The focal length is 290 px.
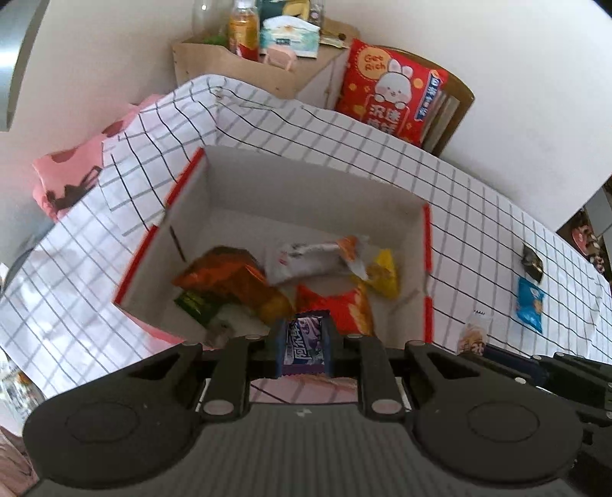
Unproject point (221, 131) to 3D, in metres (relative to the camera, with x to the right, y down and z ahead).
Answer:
(-0.147, -0.221, 0.465)

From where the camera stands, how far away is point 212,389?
2.57 inches

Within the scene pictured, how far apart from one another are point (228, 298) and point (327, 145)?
331 millimetres

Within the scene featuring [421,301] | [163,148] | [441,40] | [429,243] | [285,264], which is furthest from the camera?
[441,40]

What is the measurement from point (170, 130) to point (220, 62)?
0.764 ft

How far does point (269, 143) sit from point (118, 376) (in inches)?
18.40

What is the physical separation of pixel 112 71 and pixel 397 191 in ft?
1.965

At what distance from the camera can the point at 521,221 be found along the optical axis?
473 mm

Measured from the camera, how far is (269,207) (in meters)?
0.371

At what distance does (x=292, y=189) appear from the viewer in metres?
0.339

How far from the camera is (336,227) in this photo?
1.242ft

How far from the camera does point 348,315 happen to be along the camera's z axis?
27.0 cm

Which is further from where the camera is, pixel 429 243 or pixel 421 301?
pixel 429 243

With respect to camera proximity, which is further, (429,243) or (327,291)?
(327,291)

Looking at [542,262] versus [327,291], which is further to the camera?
[542,262]

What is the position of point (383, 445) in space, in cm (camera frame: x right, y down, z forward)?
(1.6, 3.9, 4.7)

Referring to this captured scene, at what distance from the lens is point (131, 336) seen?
11.22 inches

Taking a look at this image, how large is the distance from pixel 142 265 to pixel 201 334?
0.108m

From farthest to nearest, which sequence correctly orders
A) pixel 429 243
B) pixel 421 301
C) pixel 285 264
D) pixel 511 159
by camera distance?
pixel 511 159
pixel 285 264
pixel 429 243
pixel 421 301

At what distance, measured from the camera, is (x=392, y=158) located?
0.494m

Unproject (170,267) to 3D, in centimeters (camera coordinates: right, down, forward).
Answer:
(-15.0, 1.4, 29.8)

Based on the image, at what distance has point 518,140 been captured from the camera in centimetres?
85.8

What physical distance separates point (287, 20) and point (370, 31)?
1.404 feet
